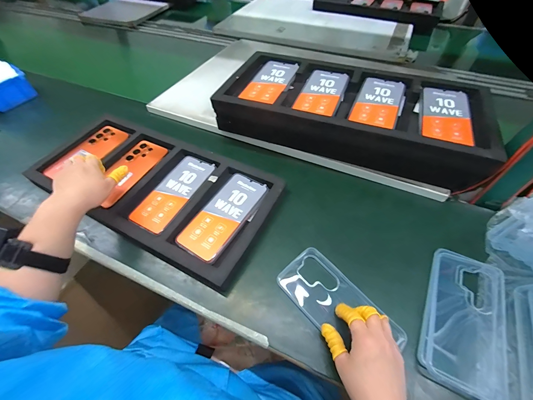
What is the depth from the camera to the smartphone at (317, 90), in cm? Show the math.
Opposite edges: (327, 71), (314, 113)
True size across the view ~ 8.9 cm
Size in pixels = sqrt((327 - 314)**2 + (113 - 71)**2) = 44 px
Focal length ~ 250 px
Depth = focal length * true size / size in pixels = 250 * 8.9 / 44 = 50.6 cm
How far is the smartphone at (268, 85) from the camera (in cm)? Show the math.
Opposite edges: (238, 97), (298, 65)
True size across the view ~ 14.3 cm
Size in pixels = sqrt((298 - 238)**2 + (97 - 65)**2) = 68 px
Depth = focal length * true size / size in pixels = 250 * 14.3 / 68 = 52.6 cm
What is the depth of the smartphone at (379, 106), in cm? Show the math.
Opposite edges: (356, 97), (402, 107)
True size across the view ~ 8.9 cm
Size in pixels = sqrt((402 - 356)**2 + (107 - 97)**2) = 47 px
Depth = focal length * true size / size in pixels = 250 * 8.9 / 47 = 47.3 cm
